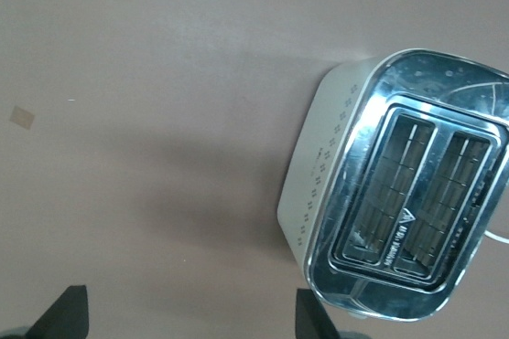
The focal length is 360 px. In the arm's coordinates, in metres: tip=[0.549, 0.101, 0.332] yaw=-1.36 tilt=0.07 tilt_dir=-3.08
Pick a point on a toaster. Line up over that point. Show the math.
Toaster: at (398, 212)
Spot straight below the gripper: (210, 165)
Gap right in the image ~ 0.174 m
Gap up in the image ~ -0.012 m
Image right, in the arm's axes = (cos(yaw), sin(yaw)) = (cos(-1.36), sin(-1.36)) = (0.209, -0.978)
Image up, in the arm's axes = (-sin(yaw), cos(yaw)) = (0.978, 0.209)
Move = gap right * image right + gap up * image up = 0.174 * (0.209, -0.978) + (-0.012) * (0.978, 0.209) = (0.025, -0.173) m
Goal = tip + move = (0.549, 0.101) + (0.025, -0.173) = (0.574, -0.072) m
Length of the move = sqrt(0.025**2 + (-0.173)**2) = 0.175 m
Lined up before moving (within 0.02 m)? 0.175 >= 0.02, so no
